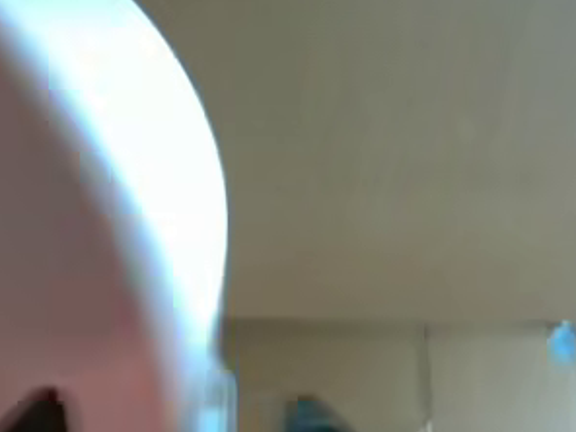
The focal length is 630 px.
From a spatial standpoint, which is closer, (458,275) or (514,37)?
(514,37)

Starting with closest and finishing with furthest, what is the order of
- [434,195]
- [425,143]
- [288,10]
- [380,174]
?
[288,10]
[425,143]
[380,174]
[434,195]

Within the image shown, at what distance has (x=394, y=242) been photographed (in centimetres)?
92.8

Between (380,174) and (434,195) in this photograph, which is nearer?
(380,174)

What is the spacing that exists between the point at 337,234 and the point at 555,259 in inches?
13.07

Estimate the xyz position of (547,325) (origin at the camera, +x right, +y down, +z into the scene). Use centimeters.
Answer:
(51.5, 22.1, 140.0)

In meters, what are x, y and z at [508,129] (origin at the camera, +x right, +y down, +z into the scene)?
(0.199, -0.081, 0.622)

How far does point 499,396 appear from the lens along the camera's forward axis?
4.490 ft

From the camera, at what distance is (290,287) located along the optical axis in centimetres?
115.5

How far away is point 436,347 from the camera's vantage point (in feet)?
4.579

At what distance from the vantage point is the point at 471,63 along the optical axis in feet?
1.715

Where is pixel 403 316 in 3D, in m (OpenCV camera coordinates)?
(0.225, 0.201, 1.346)

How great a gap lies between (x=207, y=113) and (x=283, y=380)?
0.907 metres

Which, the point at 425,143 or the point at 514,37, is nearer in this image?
the point at 514,37

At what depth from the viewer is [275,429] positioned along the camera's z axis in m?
1.354

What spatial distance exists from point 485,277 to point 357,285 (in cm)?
20.4

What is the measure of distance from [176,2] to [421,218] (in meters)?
0.485

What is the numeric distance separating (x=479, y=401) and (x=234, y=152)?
931 mm

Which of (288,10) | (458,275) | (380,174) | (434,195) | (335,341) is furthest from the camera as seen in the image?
(335,341)

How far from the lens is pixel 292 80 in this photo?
0.542 metres

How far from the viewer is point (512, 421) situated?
53.29 inches

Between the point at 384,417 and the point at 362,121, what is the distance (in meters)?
0.910

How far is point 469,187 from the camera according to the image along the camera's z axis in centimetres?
74.6
